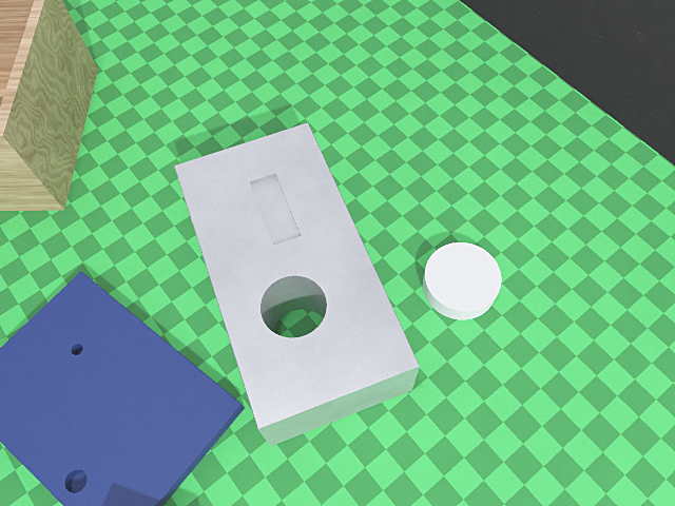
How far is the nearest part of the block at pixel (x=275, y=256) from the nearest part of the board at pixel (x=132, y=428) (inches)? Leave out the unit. 0.3
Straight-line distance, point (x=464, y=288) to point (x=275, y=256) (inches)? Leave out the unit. 4.9
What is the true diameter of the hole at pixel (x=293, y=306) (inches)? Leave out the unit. 1.5
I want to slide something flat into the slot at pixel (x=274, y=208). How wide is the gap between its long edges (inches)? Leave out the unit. 0.7
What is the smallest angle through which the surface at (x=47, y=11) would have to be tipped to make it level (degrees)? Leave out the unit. 89
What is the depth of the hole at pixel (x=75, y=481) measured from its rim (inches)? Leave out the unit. 0.3
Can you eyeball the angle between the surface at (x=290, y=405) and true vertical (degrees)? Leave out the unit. 90
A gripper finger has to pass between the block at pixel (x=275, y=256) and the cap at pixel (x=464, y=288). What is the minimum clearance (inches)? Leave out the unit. 1.3
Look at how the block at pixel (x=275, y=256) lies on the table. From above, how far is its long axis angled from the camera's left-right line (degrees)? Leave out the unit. 69
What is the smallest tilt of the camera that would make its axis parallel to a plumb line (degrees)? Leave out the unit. 27
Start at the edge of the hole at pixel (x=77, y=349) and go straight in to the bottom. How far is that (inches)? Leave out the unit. 0.4
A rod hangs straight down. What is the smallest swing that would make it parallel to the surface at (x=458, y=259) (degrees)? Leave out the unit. 90
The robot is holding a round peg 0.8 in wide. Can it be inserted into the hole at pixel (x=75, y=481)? nope
